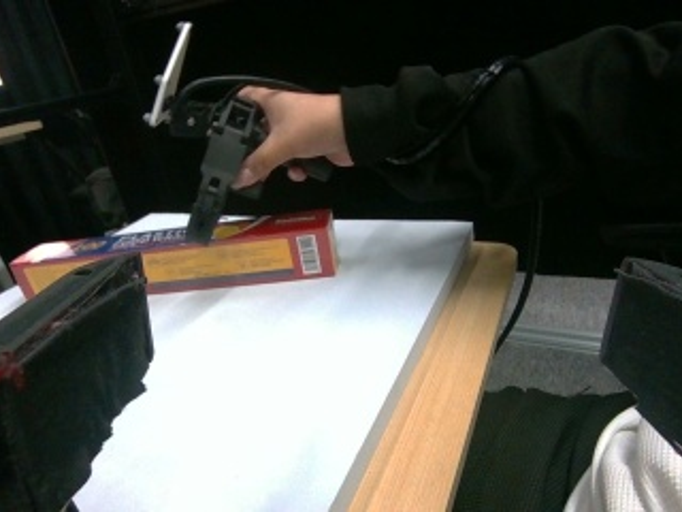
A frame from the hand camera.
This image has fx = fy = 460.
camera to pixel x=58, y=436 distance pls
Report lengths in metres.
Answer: Approx. 0.066 metres.
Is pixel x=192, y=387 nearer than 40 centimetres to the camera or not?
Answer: Yep.
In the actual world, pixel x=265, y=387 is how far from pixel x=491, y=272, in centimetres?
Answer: Approx. 25.8 centimetres.
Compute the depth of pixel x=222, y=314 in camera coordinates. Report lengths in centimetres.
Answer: Approx. 42.7 centimetres.
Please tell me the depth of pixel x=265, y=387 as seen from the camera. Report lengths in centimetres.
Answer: Approx. 32.8 centimetres.
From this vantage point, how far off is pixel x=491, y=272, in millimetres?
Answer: Approx. 466 millimetres.
